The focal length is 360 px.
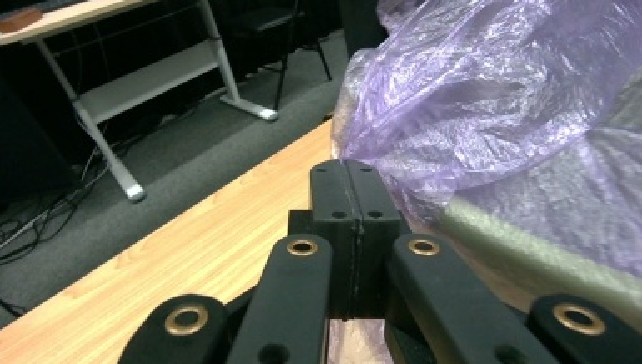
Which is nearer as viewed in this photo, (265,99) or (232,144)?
(232,144)

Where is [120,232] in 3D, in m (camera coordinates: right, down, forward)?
(-0.789, 0.201, 1.397)

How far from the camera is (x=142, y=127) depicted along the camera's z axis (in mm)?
1976

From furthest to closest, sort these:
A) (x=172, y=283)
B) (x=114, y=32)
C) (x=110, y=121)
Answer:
(x=110, y=121) > (x=114, y=32) > (x=172, y=283)

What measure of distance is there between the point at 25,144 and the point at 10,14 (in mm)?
443

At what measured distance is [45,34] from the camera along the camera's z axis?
1.089 m

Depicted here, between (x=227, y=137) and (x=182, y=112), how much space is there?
47.2cm

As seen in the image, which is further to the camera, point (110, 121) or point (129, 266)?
point (110, 121)

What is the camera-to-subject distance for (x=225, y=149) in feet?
5.759

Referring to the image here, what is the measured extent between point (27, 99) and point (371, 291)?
1863mm

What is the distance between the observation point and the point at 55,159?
4.492ft

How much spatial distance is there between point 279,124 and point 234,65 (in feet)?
1.942

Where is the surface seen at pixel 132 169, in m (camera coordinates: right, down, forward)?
(-0.926, -0.061, 1.747)

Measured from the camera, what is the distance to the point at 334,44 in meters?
2.614

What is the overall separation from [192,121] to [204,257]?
1.845m

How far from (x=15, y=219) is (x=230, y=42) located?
138.5 centimetres

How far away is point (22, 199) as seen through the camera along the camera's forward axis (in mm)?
1488

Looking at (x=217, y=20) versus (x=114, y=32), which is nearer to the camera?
(x=114, y=32)

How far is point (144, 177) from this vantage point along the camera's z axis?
1.673 m

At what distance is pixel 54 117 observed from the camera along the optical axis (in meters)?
1.552

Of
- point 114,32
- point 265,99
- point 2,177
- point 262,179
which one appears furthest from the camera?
point 265,99

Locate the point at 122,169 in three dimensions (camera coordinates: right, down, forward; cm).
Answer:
(-94.1, -5.9, 168.4)

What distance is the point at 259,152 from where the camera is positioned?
169.6 cm
